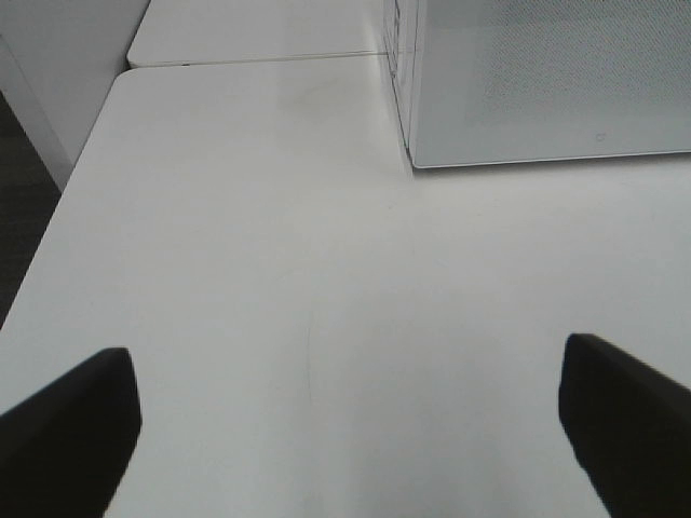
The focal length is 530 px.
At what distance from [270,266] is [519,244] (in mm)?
222

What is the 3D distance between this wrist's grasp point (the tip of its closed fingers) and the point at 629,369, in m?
0.058

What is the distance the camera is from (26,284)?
46.9cm

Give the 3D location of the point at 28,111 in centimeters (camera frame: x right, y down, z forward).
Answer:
(-30.6, -12.0, 52.2)

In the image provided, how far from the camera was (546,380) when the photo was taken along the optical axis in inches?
15.29

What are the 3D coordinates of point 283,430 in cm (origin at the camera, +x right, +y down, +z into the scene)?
(-4.2, 13.5, 37.2)

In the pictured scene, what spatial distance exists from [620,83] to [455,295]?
9.26 inches

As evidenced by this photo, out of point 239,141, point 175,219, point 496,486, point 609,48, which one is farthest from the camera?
point 239,141

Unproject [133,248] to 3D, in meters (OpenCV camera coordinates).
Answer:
(-0.193, 0.012, 0.492)

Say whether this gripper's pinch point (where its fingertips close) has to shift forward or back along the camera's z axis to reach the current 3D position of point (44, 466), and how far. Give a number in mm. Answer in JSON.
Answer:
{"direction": "back", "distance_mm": 34}

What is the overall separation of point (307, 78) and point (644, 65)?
1.235 feet

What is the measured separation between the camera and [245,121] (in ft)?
2.031

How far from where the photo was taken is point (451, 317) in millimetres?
427

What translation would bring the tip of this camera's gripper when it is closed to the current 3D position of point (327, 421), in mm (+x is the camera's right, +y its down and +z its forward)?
(-11, 98, 253)

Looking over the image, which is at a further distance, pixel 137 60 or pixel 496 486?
pixel 137 60

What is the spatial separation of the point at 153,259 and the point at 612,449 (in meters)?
0.441

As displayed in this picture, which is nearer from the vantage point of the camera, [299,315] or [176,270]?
[299,315]

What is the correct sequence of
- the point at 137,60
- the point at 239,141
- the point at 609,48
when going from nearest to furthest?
the point at 609,48 < the point at 239,141 < the point at 137,60

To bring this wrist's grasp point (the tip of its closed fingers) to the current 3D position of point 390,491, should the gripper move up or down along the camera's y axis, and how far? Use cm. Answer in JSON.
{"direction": "down", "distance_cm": 13.1}

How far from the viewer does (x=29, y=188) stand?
5.340ft

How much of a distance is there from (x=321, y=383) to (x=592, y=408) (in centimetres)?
30.3

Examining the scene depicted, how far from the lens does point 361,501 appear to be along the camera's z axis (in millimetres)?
339

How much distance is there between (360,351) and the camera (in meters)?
0.410

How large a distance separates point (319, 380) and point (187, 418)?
0.096 m

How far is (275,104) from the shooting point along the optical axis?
25.20 inches

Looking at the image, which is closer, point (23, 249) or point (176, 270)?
point (176, 270)

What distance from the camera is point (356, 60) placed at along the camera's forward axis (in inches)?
27.49
